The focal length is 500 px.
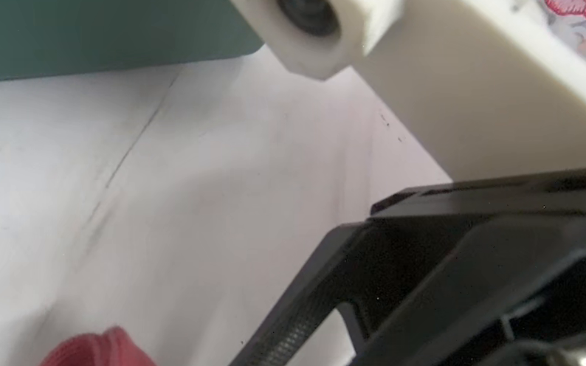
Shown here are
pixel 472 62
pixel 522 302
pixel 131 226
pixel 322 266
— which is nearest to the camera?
pixel 522 302

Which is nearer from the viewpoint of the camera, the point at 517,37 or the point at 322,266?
the point at 517,37

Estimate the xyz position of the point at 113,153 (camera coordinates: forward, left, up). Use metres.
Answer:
(0.174, 0.065, 0.010)

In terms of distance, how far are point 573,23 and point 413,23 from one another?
0.62m

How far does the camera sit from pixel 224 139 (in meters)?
0.23

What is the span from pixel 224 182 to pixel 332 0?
0.12m

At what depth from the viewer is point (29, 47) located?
14.8cm

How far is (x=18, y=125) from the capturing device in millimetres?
150

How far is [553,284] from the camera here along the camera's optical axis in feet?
0.30

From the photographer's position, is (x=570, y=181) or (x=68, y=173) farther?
(x=68, y=173)

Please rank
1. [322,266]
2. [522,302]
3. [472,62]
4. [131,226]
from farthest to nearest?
[131,226] → [322,266] → [472,62] → [522,302]

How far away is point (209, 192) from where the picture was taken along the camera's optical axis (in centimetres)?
20.3

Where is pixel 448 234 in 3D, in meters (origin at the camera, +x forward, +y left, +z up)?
(0.124, -0.034, -0.012)

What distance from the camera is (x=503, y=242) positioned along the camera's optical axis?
0.10 m

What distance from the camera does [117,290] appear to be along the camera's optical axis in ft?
0.47

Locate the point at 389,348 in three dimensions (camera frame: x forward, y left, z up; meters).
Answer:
(0.093, -0.017, -0.028)

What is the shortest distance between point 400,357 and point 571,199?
0.04 meters

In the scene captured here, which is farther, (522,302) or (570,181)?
(570,181)

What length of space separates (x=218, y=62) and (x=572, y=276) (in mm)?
210

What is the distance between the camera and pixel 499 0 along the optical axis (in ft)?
0.36

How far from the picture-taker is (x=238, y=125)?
0.25 meters

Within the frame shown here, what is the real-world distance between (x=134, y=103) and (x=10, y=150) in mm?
64

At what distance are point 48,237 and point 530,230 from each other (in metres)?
0.12
